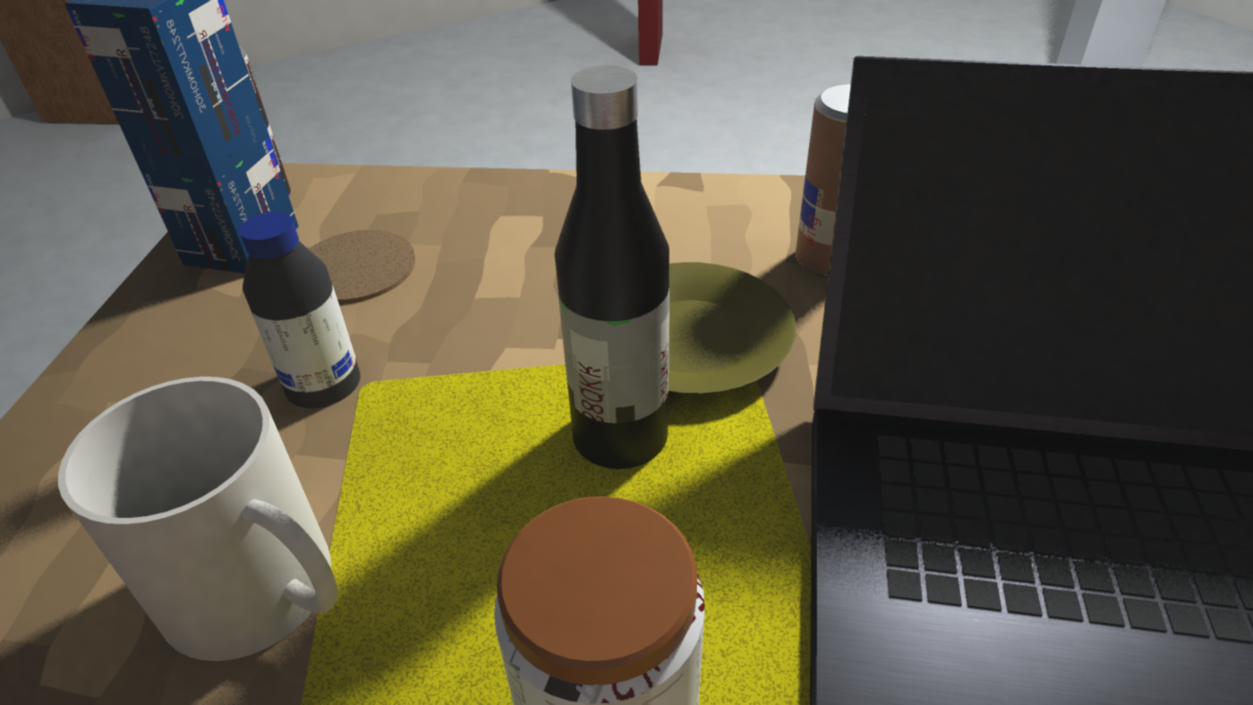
Question: does the bottle seen at (613, 282) sit further than 8.6in away from the lens
Answer in JSON.
Answer: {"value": true}

Question: does the coaster seen at (365, 263) sit further than 60in away from the lens
Answer in JSON.
Answer: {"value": false}

Question: does point (635, 606) sit further than 8in away from the lens
Answer in JSON.
Answer: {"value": true}

